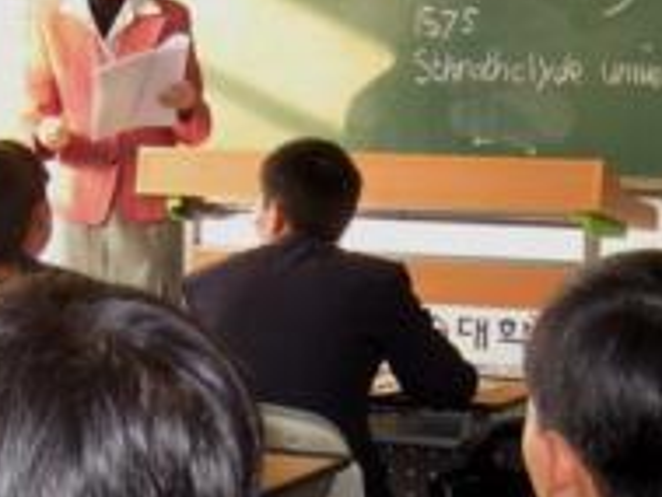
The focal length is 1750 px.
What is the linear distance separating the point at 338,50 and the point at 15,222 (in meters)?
2.53

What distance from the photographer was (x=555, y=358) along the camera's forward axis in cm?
161

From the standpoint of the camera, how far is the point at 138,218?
4.44 meters

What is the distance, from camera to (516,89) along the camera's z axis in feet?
17.1

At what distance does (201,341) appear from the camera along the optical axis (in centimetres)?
98

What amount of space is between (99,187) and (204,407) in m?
3.53

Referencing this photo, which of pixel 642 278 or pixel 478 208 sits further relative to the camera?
pixel 478 208

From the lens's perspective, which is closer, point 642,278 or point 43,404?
point 43,404

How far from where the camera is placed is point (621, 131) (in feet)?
16.8

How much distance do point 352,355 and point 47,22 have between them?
172 centimetres

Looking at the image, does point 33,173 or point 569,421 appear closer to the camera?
point 569,421

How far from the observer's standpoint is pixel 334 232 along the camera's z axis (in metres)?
3.45

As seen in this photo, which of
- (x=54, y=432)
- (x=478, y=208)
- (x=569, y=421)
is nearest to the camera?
(x=54, y=432)

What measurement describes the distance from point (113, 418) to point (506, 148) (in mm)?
4380

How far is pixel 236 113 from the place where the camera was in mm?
5511

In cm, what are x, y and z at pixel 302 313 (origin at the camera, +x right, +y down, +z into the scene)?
(-5, 12, 325)

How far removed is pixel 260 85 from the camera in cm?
547

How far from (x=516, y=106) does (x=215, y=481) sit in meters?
4.33

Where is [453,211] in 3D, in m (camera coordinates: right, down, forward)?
(0.28, -0.09, 4.10)

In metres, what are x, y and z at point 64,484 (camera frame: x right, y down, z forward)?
(-0.14, 0.12, 0.92)

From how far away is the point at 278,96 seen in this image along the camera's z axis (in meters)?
5.45

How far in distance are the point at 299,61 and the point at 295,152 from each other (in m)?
2.01

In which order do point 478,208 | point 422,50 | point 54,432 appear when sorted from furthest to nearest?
point 422,50 > point 478,208 > point 54,432
